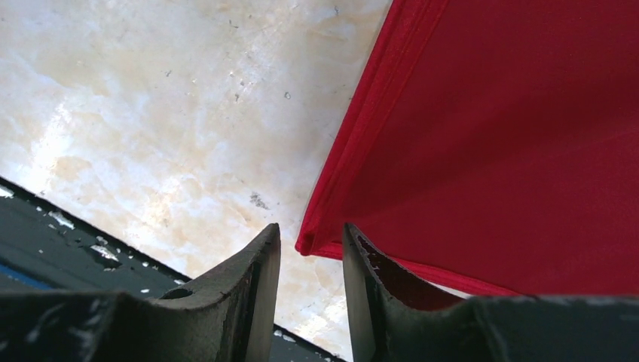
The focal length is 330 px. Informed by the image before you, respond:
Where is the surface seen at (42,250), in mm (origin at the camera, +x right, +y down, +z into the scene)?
(-170, 41, 197)

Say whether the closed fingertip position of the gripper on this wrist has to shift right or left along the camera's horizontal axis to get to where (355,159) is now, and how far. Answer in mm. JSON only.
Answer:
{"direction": "right", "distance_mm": 21}

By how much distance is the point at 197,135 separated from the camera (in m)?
0.155

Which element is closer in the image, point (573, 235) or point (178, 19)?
point (178, 19)

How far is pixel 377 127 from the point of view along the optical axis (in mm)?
146

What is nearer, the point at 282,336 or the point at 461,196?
the point at 461,196

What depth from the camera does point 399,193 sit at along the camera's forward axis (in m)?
0.163

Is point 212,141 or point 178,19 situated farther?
point 212,141

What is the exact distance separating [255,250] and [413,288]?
0.052 metres

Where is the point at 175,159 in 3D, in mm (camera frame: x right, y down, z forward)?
(-72, -12, 163)

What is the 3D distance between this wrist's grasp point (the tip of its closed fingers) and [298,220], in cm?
3.1

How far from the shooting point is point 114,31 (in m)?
0.133

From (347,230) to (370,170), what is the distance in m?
0.039

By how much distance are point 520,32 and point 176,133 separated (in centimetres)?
15.3

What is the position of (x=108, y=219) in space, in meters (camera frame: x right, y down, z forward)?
(-0.121, 0.020, 0.185)

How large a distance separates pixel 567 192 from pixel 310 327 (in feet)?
0.573

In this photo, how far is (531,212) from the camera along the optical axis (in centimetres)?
16.6

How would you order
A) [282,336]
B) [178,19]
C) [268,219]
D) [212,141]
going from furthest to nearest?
[282,336], [268,219], [212,141], [178,19]

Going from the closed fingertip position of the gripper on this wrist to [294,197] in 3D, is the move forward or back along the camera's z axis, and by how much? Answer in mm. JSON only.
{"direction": "forward", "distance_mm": 23}

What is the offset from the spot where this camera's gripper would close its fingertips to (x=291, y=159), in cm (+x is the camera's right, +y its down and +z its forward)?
(-1.0, -3.2, 1.1)

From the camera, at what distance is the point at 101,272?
0.205m

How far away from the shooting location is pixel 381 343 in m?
0.062

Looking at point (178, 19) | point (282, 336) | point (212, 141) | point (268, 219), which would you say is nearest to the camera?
point (178, 19)

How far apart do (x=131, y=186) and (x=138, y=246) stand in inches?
1.70

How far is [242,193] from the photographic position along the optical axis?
0.562ft

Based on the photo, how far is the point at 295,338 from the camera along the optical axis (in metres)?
0.234

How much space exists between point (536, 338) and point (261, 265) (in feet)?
0.241
